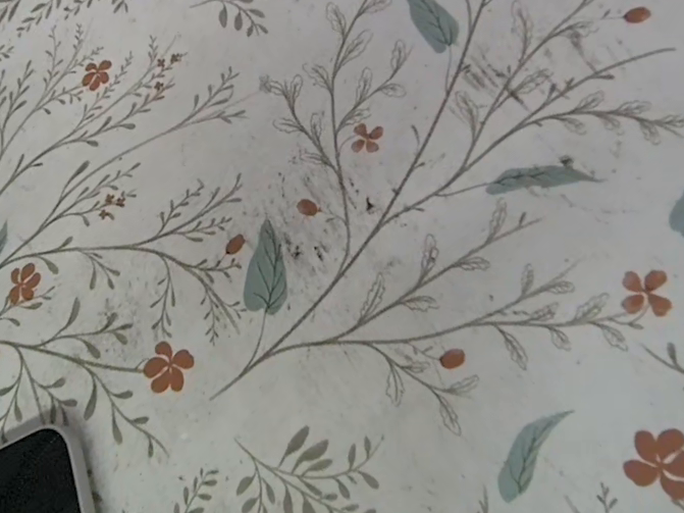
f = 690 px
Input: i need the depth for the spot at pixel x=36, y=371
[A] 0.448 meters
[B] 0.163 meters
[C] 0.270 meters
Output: C
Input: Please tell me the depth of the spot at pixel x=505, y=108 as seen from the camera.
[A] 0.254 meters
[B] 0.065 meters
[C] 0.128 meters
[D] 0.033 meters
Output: A
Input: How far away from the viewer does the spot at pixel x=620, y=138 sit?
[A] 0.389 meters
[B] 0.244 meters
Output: B
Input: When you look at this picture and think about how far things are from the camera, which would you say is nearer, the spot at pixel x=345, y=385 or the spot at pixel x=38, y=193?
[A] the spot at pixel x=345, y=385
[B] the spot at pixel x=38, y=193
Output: A
